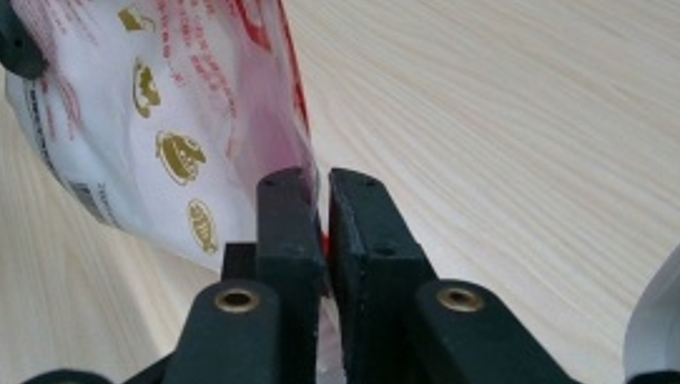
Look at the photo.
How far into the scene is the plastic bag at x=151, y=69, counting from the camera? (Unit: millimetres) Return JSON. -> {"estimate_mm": 158}
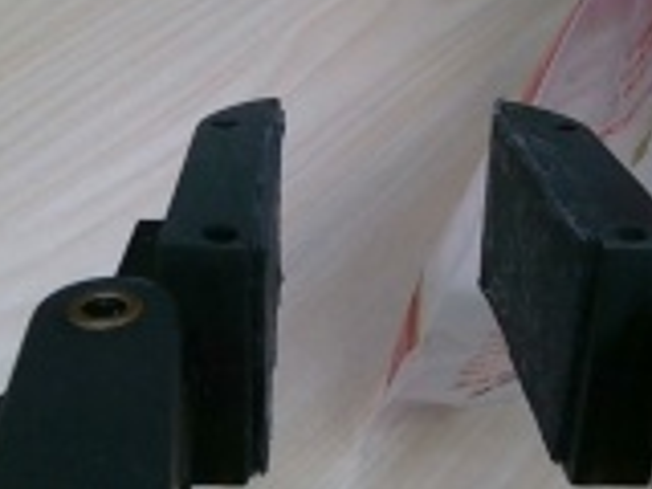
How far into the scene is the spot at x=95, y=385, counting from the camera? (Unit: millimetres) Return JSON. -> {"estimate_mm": 65}
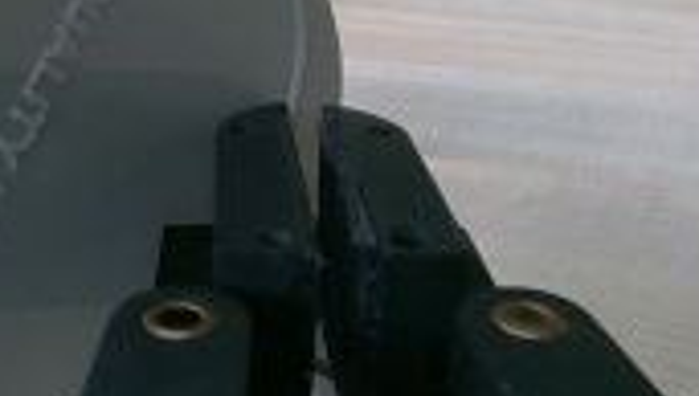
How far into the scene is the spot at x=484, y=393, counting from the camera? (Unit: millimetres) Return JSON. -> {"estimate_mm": 69}
